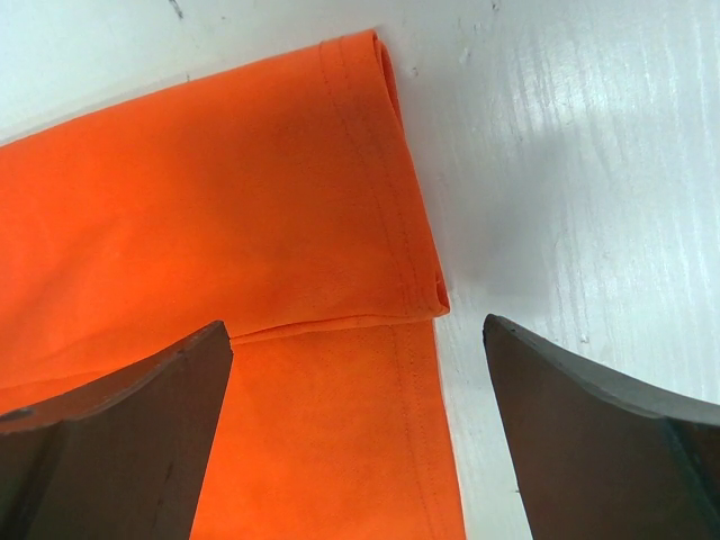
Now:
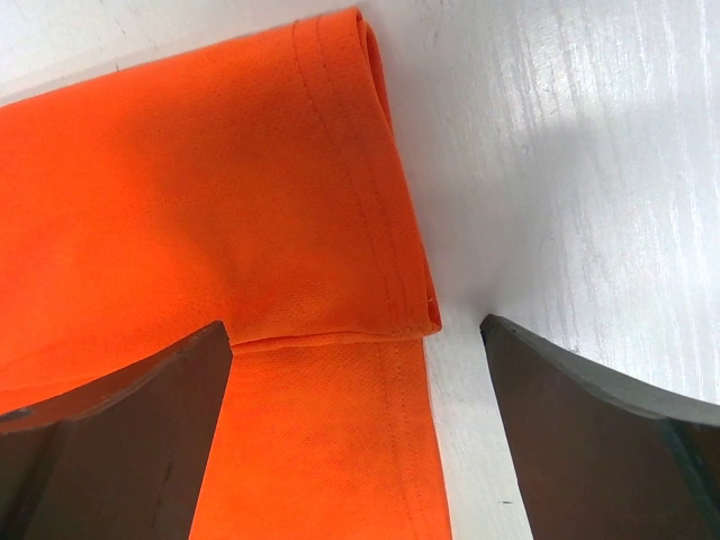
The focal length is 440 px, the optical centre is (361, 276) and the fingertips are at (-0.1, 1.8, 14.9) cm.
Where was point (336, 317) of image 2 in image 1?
[354, 302]
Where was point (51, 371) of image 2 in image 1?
[94, 359]
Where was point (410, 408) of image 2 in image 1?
[422, 391]
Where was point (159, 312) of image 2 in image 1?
[194, 300]
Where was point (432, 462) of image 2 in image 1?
[443, 445]
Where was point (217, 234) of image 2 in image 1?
[249, 228]
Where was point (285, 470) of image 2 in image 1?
[305, 455]
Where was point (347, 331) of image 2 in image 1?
[363, 314]
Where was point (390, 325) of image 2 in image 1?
[403, 307]
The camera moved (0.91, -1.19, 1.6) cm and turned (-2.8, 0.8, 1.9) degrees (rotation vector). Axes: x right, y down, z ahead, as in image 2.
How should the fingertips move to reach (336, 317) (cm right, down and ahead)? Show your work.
Same point in image 1: (354, 302)
Lens distortion: small
With the camera's turn undone = (354, 302) rotated by (2.8, -0.8, -1.9) degrees = (348, 281)
Disparity in y = 281 - 317 = -36 px
Pixels from centre = 281 - 276 = 5 px
Depth = (focal length × move down - pixels from centre × move ahead) / disparity = (440 × (-1.19) - 5 × 1.6) / (-36) = (-523.6 - 8) / (-36) = -531.6 / (-36) = 14.8 cm
Right of the camera = (x - centre x) × depth / focal length = (336 - 361) × 14.8 / 440 = -0.8 cm
Down from the camera = (y - centre y) × depth / focal length = (317 - 276) × 14.8 / 440 = 1.4 cm
Offset = (right, down, depth) - fingertips = (-0.8, 1.4, 14.8) - (-0.1, 1.8, 14.9) = (-0.7, -0.4, -0.1) cm
If I closed now, would that point be between the fingertips? yes
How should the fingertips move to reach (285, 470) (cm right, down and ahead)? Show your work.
Same point in image 1: (305, 455)
Lens distortion: small
With the camera's turn undone = (305, 455) rotated by (2.8, -0.8, -1.9) degrees = (305, 433)
Disparity in y = 433 - 470 = -37 px
Pixels from centre = 433 - 276 = 157 px
Depth = (focal length × move down - pixels from centre × move ahead) / disparity = (440 × (-1.19) - 157 × 1.6) / (-37) = (-523.6 - 251.2) / (-37) = -774.8 / (-37) = 20.9 cm
Right of the camera = (x - centre x) × depth / focal length = (285 - 361) × 20.9 / 440 = -3.6 cm
Down from the camera = (y - centre y) × depth / focal length = (470 - 276) × 20.9 / 440 = 9.2 cm
Offset = (right, down, depth) - fingertips = (-3.6, 9.2, 20.9) - (-0.1, 1.8, 14.9) = (-3.5, 7.4, 6.0) cm
If I closed now, would that point be between the fingertips? no
